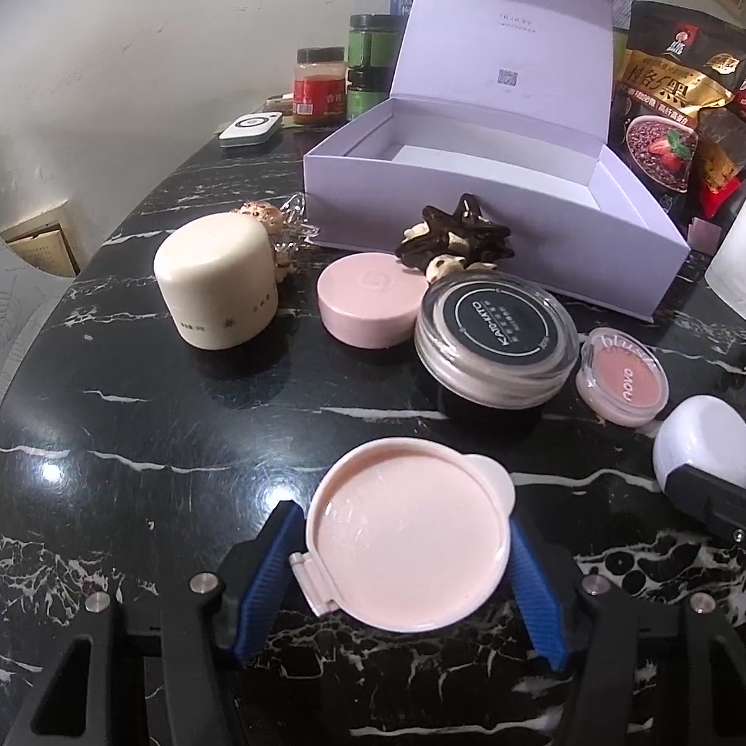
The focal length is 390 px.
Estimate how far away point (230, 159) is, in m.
0.318
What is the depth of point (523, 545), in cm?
9.4
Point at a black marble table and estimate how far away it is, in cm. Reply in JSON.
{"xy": [100, 441], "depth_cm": 13.3}
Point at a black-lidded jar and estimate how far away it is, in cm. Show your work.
Location: (497, 344)
Edges: (422, 303), (568, 376)
Apparent size = √((568 − 422)² + (376 − 303)²) = 163 px
Real size ≈ 6.3 cm
Depth = focal length × real size ÷ apparent size = 390 × 6.3 ÷ 163 = 15.1 cm
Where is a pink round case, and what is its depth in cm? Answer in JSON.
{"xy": [367, 299], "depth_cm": 15.9}
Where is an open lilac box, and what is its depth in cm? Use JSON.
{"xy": [478, 189], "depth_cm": 17.1}
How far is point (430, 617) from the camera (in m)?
0.090
